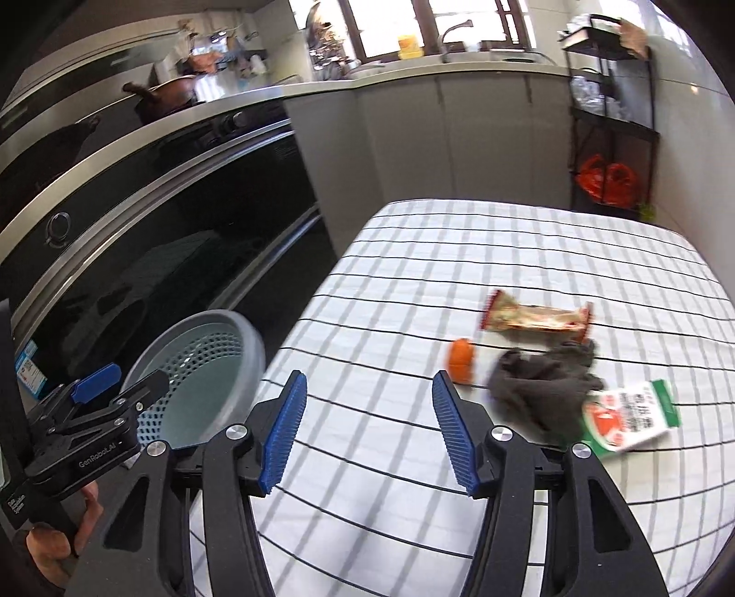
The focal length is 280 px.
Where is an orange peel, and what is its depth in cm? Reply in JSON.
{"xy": [460, 359], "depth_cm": 23.2}
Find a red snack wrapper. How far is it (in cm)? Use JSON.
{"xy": [535, 317], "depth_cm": 24.6}
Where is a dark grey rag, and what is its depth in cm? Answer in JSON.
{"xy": [538, 391], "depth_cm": 16.5}
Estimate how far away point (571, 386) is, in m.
0.150
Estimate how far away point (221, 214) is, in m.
0.537
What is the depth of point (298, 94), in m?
0.642
